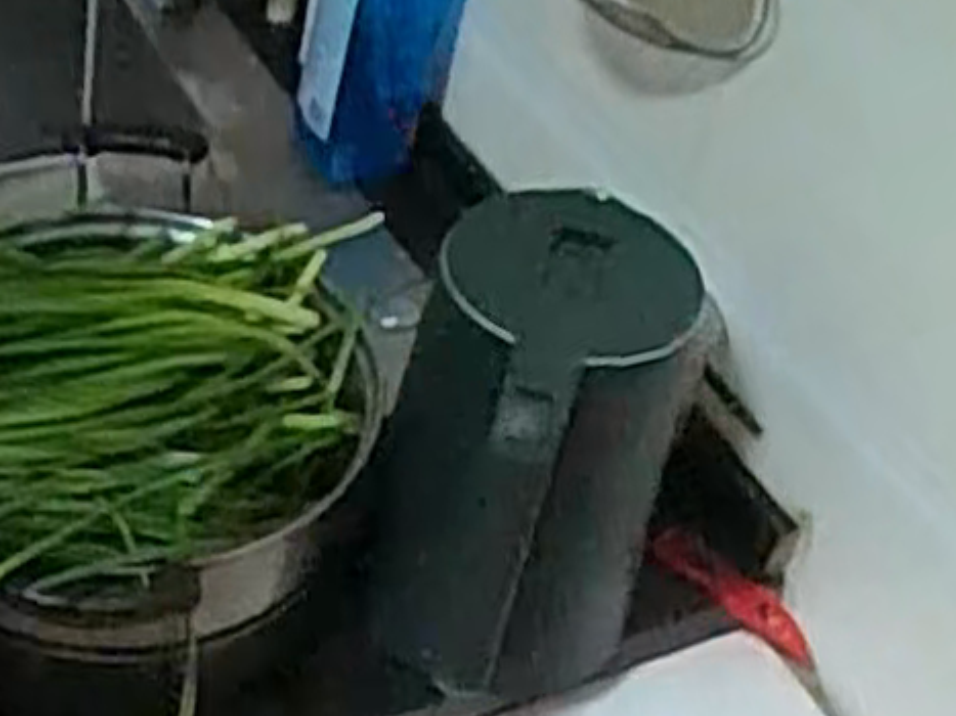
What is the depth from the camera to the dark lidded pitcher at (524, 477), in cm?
73.6
